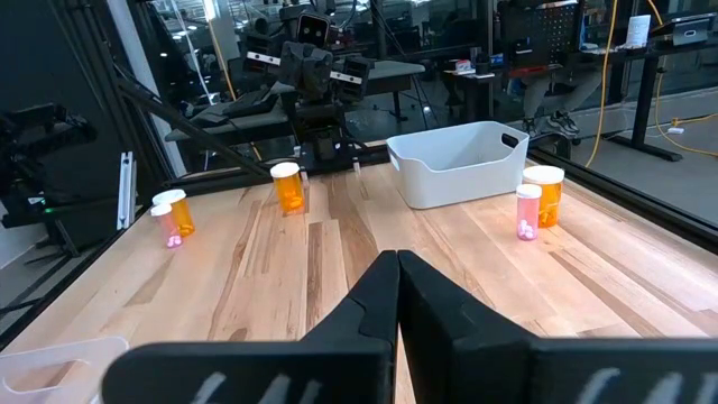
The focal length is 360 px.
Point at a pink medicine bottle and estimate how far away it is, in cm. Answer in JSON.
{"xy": [527, 191], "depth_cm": 40.8}
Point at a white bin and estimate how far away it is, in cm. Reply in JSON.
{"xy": [450, 158], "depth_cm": 66.0}
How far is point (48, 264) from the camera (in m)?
2.371
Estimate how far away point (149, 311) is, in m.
0.395
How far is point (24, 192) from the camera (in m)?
0.711
